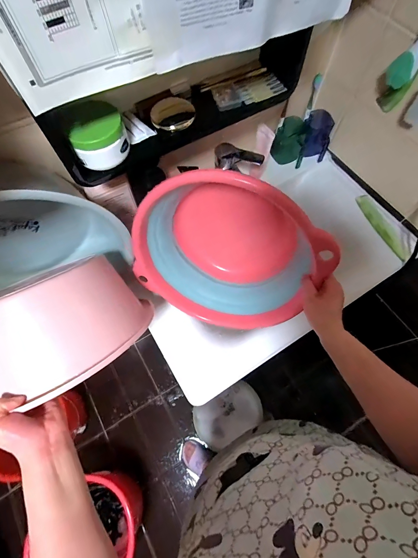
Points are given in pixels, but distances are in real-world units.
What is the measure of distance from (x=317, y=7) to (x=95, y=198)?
47.5 centimetres

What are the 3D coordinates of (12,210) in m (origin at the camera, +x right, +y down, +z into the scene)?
(-0.402, -0.140, 0.559)

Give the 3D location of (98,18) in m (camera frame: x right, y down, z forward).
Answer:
(-0.113, -0.265, 0.279)

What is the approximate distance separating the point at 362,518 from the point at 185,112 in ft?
1.92

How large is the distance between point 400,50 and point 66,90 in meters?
0.66

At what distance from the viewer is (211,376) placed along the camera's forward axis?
60.3 cm

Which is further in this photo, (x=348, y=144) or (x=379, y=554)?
(x=348, y=144)

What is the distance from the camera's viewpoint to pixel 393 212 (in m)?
0.75

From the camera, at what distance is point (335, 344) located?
442mm

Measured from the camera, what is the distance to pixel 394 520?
0.22 m

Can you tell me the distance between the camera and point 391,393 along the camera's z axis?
15.52 inches

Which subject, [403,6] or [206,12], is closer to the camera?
[206,12]

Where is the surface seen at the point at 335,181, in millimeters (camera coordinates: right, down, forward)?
(380, -292, 820)

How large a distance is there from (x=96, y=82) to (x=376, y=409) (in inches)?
22.74

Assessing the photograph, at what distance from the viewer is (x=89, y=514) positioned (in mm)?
327

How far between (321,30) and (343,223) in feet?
1.59

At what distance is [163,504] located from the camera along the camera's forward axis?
4.003ft

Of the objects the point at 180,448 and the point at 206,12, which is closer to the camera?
the point at 206,12

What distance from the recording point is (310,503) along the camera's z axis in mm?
278

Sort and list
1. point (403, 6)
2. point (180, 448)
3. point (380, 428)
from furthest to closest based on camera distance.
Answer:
1. point (180, 448)
2. point (403, 6)
3. point (380, 428)

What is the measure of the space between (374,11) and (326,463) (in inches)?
33.23

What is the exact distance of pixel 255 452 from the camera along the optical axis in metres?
0.47

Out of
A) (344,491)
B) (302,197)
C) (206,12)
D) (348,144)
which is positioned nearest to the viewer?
(344,491)
